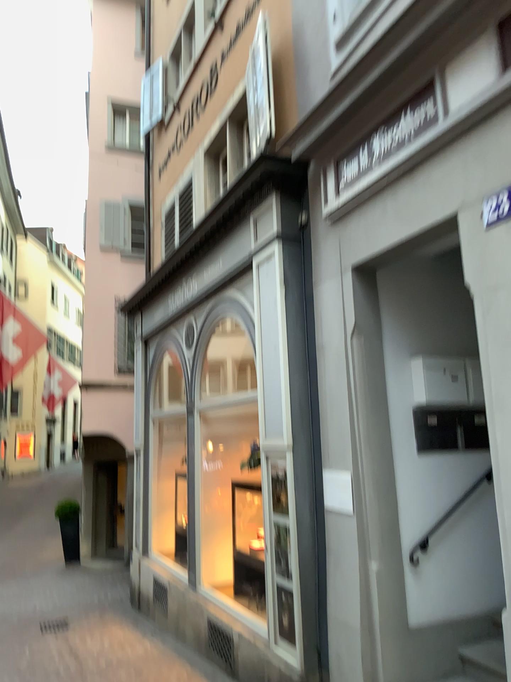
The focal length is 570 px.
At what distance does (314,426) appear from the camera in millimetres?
4500

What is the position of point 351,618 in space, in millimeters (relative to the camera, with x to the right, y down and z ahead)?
(645, 1889, 3760)

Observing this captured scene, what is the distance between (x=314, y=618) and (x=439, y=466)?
1421 mm

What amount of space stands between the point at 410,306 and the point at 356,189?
3.23 ft

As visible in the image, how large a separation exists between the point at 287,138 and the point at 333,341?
5.14ft

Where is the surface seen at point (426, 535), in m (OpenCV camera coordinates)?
(1.19, 1.40, 3.92)

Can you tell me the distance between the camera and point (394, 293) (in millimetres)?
4223

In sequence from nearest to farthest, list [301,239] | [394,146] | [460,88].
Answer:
[460,88], [394,146], [301,239]

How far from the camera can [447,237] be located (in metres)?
3.32

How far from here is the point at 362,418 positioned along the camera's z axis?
3.91 m

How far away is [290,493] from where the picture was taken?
443 cm

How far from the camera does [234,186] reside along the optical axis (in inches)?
193

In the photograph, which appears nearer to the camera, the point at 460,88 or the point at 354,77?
the point at 460,88

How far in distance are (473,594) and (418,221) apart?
264 centimetres

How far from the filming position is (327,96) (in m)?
3.82

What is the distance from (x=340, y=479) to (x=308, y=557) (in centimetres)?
67

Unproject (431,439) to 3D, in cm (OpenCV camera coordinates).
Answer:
(127, 76, 405)

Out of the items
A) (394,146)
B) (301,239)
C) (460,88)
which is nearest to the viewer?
(460,88)

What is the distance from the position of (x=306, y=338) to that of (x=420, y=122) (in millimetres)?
1900

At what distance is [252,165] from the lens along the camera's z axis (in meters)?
4.72

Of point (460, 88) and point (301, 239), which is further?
point (301, 239)

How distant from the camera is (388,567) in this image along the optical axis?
373cm
